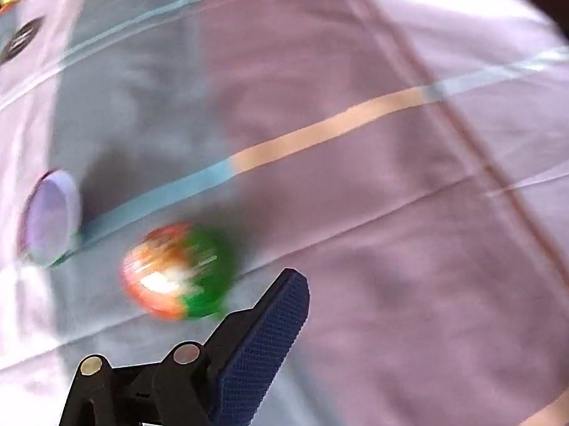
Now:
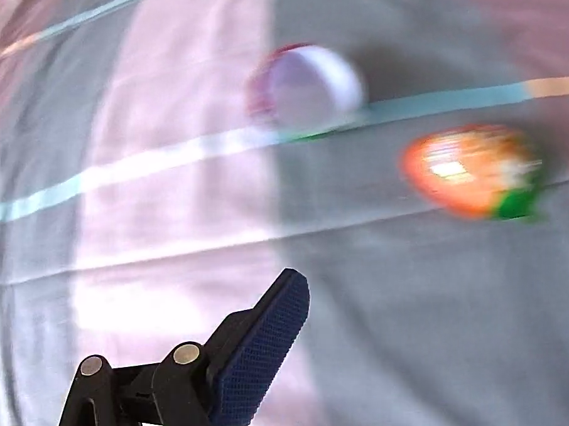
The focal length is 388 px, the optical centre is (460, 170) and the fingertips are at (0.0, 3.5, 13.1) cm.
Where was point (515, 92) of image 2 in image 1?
[221, 172]
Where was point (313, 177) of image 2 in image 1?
[71, 292]
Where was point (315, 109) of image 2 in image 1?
[55, 236]
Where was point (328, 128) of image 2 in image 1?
[60, 254]
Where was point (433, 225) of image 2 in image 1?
[143, 329]
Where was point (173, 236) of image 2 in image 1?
[9, 349]
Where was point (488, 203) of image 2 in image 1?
[176, 306]
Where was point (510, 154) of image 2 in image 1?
[176, 259]
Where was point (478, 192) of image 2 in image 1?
[162, 299]
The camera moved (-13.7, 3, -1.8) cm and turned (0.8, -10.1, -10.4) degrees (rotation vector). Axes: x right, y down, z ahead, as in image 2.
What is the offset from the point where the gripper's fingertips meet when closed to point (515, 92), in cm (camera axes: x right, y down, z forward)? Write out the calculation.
In image 1: (221, 172)
Lens distortion: too large to triangulate
Depth by eye ≈ 23.6 cm
Right of the camera = (x - centre x) × depth / focal length = (515 - 460) × 23.6 / 388 = 3.3 cm
Down from the camera = (y - centre y) × depth / focal length = (92 - 170) × 23.6 / 388 = -4.7 cm
From the fingertips = (right, down, depth) - fingertips = (3.3, -4.7, 23.6) - (0.0, 3.5, 13.1) = (3.3, -8.2, 10.5) cm
Is that point where the fingertips would close? no
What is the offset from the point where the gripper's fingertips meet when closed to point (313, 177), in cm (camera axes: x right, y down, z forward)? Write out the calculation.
In image 1: (71, 292)
Lens distortion: too large to triangulate
Depth by eye ≈ 18.3 cm
Right of the camera ≈ -7.3 cm
Down from the camera ≈ 0.4 cm
From the fingertips = (right, down, depth) - fingertips = (-7.3, 0.4, 18.3) - (0.0, 3.5, 13.1) = (-7.3, -3.1, 5.2) cm
Is that point where the fingertips would close? no
